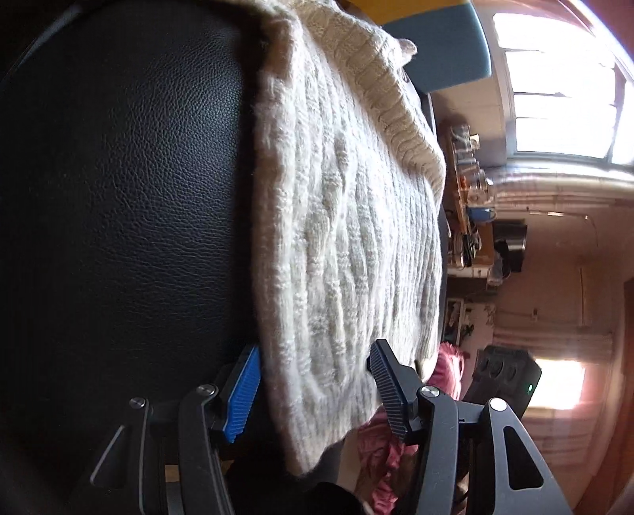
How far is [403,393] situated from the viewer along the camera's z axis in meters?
0.081

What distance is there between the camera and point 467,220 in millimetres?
1465

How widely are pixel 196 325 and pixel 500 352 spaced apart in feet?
0.836

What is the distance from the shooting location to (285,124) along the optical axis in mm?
124

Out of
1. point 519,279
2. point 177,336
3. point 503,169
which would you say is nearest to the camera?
point 177,336

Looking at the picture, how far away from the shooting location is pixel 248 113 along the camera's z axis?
11.8cm

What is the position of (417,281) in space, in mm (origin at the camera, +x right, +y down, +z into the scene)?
(137, 7, 314)

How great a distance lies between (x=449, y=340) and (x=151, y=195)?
9.687 feet

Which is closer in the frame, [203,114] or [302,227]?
[203,114]

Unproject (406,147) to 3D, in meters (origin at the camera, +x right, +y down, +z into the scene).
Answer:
(0.117, -0.167, 0.270)

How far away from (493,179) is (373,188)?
1.622 m

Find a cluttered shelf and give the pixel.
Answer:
[471,206]

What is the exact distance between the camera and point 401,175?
28.0cm

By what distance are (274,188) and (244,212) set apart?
0.021 m

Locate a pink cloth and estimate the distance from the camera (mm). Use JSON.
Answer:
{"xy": [448, 372], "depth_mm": 936}

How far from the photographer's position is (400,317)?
0.901ft

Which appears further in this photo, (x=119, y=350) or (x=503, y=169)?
(x=503, y=169)

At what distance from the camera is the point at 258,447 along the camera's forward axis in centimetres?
13.2

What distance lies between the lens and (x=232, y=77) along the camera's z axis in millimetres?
104

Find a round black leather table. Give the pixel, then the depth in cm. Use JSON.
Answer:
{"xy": [119, 222], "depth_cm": 7.3}
